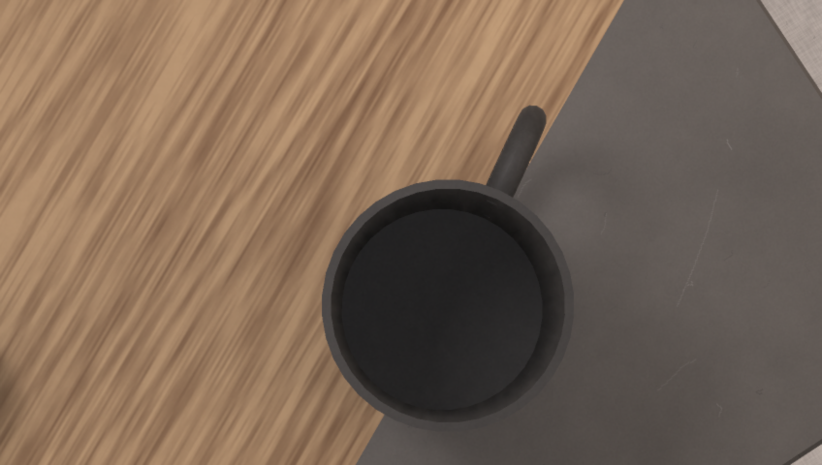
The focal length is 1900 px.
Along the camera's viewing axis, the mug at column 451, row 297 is 0.721 metres out.
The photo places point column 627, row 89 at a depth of 0.730 metres.
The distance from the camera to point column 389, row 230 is 0.722 metres.
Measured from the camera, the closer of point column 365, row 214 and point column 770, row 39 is point column 365, row 214.
